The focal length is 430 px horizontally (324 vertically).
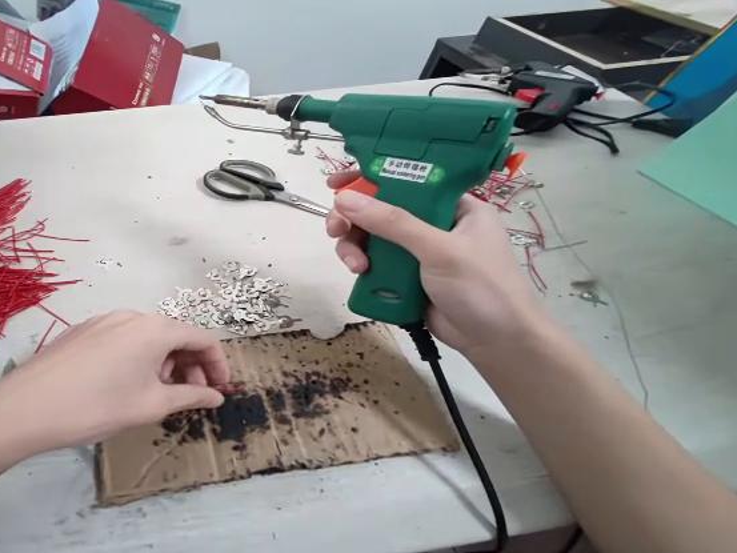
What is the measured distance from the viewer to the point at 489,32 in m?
0.989

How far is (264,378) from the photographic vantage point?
277mm

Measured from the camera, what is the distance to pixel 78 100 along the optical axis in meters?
0.705

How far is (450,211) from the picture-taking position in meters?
0.249

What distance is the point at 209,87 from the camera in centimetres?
95.9

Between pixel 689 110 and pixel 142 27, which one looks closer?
pixel 689 110

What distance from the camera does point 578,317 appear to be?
398 millimetres

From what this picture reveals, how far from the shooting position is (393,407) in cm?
29.3

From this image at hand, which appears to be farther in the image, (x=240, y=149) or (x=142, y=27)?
(x=142, y=27)

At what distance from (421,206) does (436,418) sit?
171 mm

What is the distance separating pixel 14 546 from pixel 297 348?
0.709 ft

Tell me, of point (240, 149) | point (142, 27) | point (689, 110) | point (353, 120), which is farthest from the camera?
point (142, 27)

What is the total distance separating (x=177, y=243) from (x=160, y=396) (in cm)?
19.7

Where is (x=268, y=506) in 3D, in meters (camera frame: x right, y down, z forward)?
(-0.053, 0.169, 0.236)

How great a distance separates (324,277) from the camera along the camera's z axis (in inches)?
13.87

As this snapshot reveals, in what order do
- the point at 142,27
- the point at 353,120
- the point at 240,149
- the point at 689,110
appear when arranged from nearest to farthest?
the point at 353,120, the point at 240,149, the point at 689,110, the point at 142,27

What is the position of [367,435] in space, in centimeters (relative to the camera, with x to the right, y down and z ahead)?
(-0.2, 12.5, 27.5)

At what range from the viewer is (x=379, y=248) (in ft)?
0.835

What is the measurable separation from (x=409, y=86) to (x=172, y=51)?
693mm

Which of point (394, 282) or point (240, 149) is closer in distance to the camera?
point (394, 282)

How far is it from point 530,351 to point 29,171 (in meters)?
0.465

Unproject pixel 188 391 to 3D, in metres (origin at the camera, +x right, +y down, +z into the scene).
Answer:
(-0.092, 0.083, 0.214)

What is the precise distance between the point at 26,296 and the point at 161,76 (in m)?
0.891
